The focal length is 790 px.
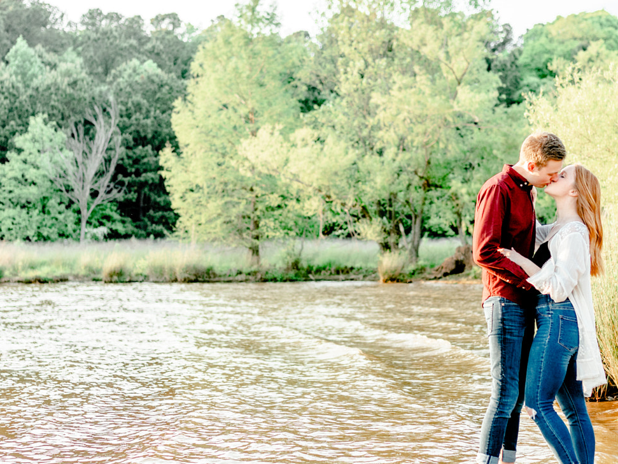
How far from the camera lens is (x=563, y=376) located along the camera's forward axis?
466cm

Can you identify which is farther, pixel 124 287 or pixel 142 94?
pixel 142 94

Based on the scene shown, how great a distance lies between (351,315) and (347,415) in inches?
356

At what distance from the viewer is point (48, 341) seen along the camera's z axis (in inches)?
491

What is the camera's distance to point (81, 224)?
40.4 metres

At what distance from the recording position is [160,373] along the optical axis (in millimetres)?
9863

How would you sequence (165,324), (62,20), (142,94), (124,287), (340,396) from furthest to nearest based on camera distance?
(62,20)
(142,94)
(124,287)
(165,324)
(340,396)

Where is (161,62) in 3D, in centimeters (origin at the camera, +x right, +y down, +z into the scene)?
(-1035, -1188, 5576)

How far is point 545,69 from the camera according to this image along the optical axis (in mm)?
54671

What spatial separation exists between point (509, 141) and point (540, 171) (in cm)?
2519

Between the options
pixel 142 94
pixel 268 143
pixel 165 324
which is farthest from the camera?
pixel 142 94

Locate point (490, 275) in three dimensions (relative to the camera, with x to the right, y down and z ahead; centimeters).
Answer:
(111, 26, 479)

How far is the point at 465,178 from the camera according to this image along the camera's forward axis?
29.4 metres

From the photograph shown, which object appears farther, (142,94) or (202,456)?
(142,94)

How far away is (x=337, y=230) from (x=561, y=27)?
31.4m

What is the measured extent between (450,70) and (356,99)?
12.2 feet

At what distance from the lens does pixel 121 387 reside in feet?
29.5

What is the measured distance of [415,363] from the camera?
10410mm

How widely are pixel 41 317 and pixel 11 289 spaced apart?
7.55m

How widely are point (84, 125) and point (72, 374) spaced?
122 ft

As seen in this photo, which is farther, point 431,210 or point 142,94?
point 142,94

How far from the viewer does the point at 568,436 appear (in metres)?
4.81

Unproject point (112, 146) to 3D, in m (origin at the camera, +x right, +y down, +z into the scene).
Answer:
(-10.73, -4.67, 43.68)
